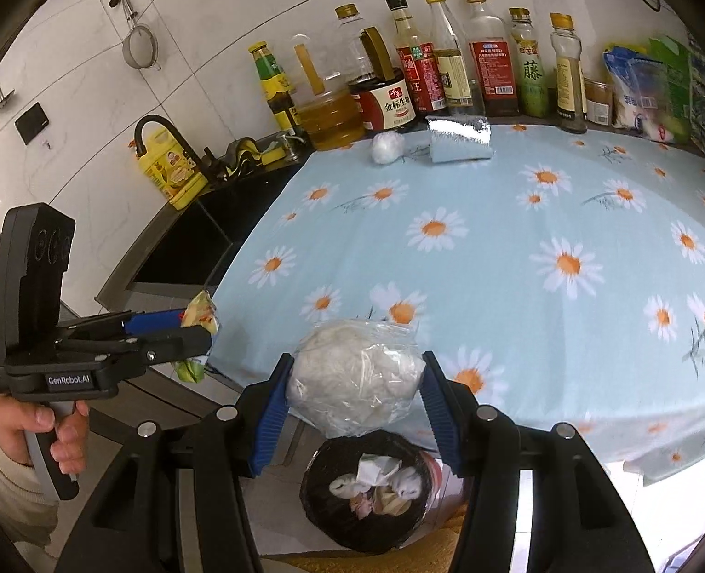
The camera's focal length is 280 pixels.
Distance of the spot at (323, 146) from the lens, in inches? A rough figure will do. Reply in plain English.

The camera sees the spot at (323, 146) at a depth of 19 inches.

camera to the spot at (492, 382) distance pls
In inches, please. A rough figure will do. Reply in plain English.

In this image, the depth of the spot at (492, 382) is roughly 6 inches.

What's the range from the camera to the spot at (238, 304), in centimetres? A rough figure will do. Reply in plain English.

The spot at (238, 304) has a depth from the camera of 30 centimetres.

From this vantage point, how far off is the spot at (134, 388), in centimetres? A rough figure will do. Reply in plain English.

The spot at (134, 388) has a depth from the camera of 59 centimetres.

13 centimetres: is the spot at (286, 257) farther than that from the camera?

yes

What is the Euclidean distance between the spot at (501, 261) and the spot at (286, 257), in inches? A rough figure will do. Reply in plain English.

The distance separating the spot at (501, 261) and the spot at (286, 257) is roughly 9 inches.

